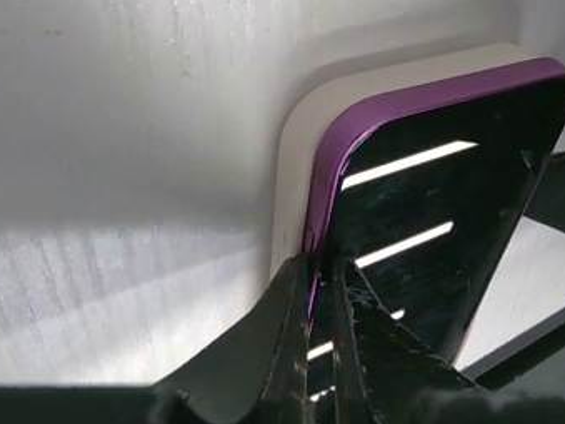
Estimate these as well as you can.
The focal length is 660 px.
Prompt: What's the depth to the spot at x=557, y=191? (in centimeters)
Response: 18.2 centimeters

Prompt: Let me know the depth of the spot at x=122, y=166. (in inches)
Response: 4.6 inches

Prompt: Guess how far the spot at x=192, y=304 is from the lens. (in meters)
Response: 0.152 meters

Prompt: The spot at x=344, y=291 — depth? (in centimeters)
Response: 12.0 centimeters

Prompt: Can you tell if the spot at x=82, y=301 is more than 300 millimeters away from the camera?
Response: No

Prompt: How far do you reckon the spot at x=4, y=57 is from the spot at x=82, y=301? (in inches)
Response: 2.2 inches

